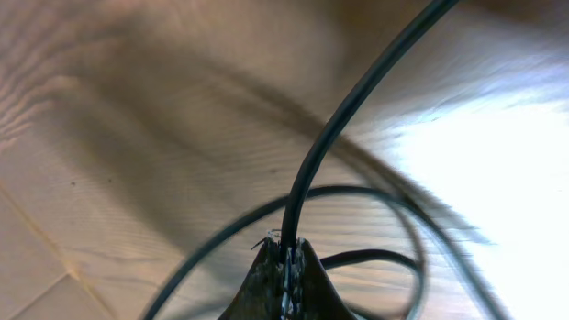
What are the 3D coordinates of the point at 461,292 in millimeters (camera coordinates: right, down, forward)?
(84, 63, 142)

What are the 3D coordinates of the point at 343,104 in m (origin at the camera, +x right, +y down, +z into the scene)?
(0.023, -0.022, 0.118)

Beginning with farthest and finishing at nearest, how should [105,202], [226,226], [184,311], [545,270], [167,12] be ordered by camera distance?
[184,311] > [105,202] > [226,226] > [167,12] > [545,270]

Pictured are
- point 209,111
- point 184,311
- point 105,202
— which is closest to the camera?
point 209,111

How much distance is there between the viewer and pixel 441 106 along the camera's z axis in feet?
0.334

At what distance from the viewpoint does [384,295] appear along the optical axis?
6.70 inches

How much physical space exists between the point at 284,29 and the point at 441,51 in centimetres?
5.6

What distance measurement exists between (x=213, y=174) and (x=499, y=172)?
0.147 metres

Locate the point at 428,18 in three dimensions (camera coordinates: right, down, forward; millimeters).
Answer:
(44, -43, 90)

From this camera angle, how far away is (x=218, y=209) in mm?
208

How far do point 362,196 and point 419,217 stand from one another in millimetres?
26

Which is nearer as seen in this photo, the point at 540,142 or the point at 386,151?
the point at 540,142

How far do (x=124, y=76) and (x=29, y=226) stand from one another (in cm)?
59.4

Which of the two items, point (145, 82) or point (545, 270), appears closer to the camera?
point (545, 270)

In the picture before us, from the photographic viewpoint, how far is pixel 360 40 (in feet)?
0.338

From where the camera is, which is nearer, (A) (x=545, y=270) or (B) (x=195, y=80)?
(A) (x=545, y=270)

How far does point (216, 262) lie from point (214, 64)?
180 millimetres

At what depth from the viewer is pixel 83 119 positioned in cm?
23.6

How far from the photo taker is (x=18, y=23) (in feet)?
0.676

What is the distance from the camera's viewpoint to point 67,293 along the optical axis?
610mm

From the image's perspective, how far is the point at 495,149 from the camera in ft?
0.332

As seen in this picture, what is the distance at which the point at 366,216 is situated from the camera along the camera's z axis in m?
0.145

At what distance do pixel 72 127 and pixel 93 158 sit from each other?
3.1 cm
